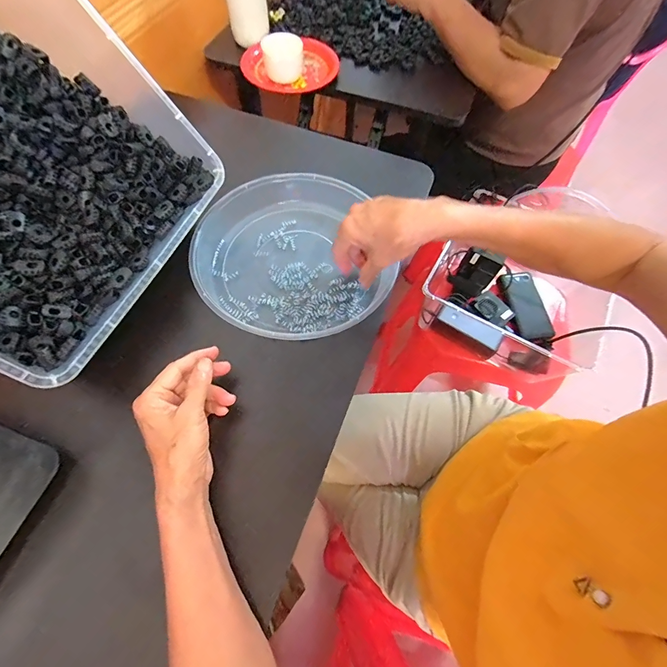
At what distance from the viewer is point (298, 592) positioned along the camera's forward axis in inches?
33.07

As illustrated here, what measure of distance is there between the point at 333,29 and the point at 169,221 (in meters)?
0.57

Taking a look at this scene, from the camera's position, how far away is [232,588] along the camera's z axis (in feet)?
0.86

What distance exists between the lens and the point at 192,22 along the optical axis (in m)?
0.62

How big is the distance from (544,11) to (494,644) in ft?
2.58

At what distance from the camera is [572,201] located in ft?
2.15

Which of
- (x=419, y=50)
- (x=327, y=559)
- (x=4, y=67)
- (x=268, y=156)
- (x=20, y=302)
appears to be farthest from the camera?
(x=327, y=559)

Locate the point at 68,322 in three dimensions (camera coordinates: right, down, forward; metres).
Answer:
(-0.241, -0.010, 0.313)

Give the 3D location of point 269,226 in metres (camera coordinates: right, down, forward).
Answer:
(-0.084, -0.141, 0.453)

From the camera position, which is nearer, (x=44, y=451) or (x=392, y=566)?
(x=44, y=451)

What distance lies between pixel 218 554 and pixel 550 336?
0.73m

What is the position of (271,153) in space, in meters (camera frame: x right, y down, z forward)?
(-0.108, -0.313, 0.600)

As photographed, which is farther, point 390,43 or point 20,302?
point 390,43

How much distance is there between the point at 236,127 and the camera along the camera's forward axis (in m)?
0.59

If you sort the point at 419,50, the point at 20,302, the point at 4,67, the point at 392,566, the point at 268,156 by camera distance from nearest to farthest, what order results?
the point at 20,302 < the point at 4,67 < the point at 392,566 < the point at 268,156 < the point at 419,50

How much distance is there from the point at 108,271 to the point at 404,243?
294 mm

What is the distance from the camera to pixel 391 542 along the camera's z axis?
465 mm

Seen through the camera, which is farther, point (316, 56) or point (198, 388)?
point (316, 56)

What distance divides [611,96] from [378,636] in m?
1.94

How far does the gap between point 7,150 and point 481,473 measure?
0.60m

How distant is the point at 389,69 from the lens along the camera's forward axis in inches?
25.47

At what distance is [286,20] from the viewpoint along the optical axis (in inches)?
26.25

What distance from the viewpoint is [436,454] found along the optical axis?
0.48 meters
